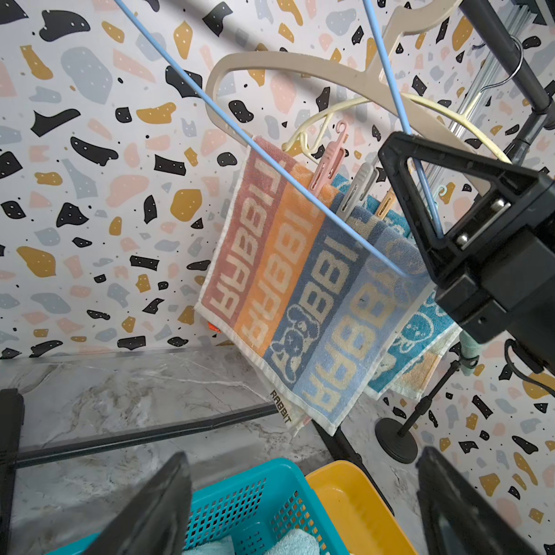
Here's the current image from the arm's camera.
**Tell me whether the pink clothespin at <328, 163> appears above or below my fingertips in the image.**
above

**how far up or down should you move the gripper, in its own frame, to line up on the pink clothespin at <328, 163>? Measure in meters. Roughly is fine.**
up 0.05 m

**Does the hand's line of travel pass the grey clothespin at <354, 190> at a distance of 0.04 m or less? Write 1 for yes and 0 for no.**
0

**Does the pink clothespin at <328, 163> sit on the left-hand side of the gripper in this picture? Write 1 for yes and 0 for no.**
0

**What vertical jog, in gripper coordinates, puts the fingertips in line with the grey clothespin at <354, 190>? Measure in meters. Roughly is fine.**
up 0.03 m

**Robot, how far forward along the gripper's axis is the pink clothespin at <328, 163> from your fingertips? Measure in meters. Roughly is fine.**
approx. 0.26 m

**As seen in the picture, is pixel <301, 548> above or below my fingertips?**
below

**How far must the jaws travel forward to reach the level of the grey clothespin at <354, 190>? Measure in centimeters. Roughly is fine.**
approx. 24 cm

